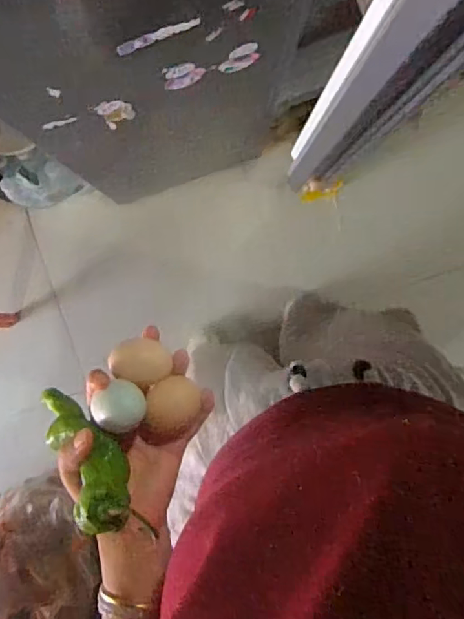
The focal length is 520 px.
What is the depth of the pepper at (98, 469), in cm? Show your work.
Endpoints: (55, 387), (113, 532)
Actual size ~ 12.2 cm
Size in the image = sqrt((113 - 55)**2 + (532 - 387)**2) = 156 px
Distance = focal length * actual size / size in the image = 520 * 12.2 / 156 = 40.7 cm
